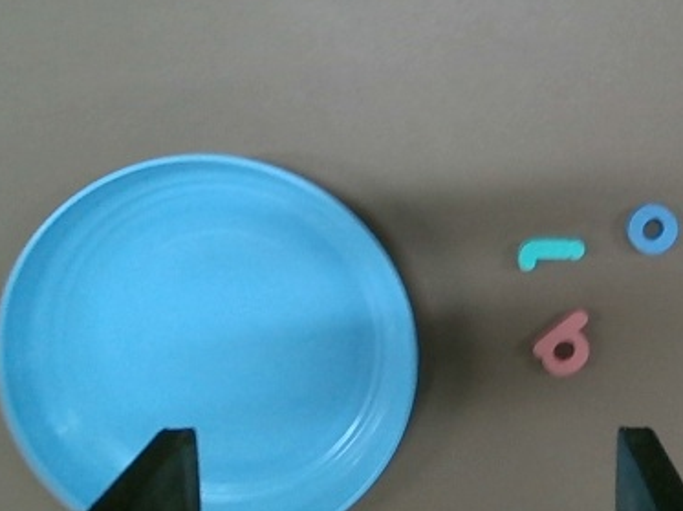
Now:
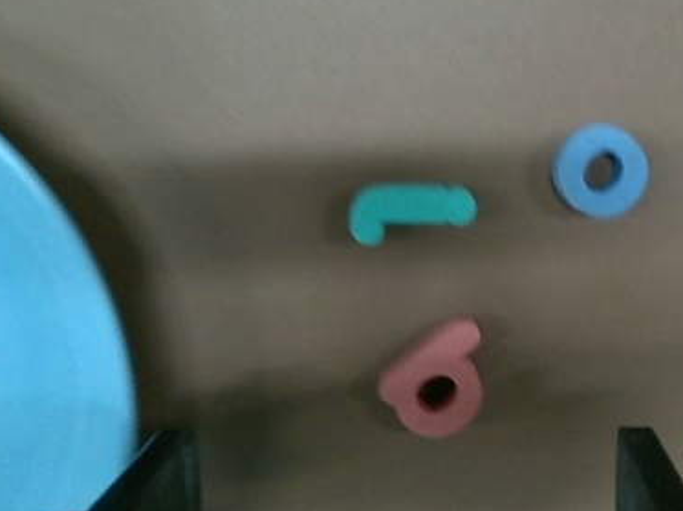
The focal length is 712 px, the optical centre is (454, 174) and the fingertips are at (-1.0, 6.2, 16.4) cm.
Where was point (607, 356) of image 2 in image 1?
[658, 330]
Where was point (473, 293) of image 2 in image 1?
[583, 295]
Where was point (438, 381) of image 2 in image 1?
[564, 344]
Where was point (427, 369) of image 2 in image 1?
[559, 337]
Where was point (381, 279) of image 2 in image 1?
[534, 287]
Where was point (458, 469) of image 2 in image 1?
[576, 395]
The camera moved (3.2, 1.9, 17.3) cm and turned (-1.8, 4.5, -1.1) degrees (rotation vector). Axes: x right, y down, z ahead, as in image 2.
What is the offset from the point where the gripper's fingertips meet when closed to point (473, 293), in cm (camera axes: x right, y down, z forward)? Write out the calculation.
In image 1: (583, 295)
Lens distortion: too large to triangulate
Depth by eye ≈ 20.1 cm
Right of the camera = (x − centre x) × depth / focal length = (473 − 454) × 20.1 / 712 = 0.5 cm
Down from the camera = (y − centre y) × depth / focal length = (293 − 174) × 20.1 / 712 = 3.4 cm
Offset = (right, down, depth) − fingertips = (0.5, 3.4, 20.1) − (-1.0, 6.2, 16.4) = (1.5, -2.8, 3.7) cm
Between the fingers? no
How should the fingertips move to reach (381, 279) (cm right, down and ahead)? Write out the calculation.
In image 1: (534, 287)
Lens distortion: small
Without the rotation = (534, 287) rotated by (1.8, -4.5, 1.1) degrees = (476, 265)
Parallax in x = 476 − 381 = 95 px
Pixels from centre = 476 − 454 = 22 px
Depth = (focal length × move right − pixels from centre × move ahead) / parallax = (712 × 3.2 − 22 × 17.3) / 95 = (2278.4 − 380.6) / 95 = 1897.8 / 95 = 20.0 cm
Right of the camera = (x − centre x) × depth / focal length = (381 − 454) × 20.0 / 712 = -2.1 cm
Down from the camera = (y − centre y) × depth / focal length = (279 − 174) × 20.0 / 712 = 2.9 cm
Offset = (right, down, depth) − fingertips = (-2.1, 2.9, 20.0) − (-1.0, 6.2, 16.4) = (-1.1, -3.3, 3.6) cm
Between the fingers? no
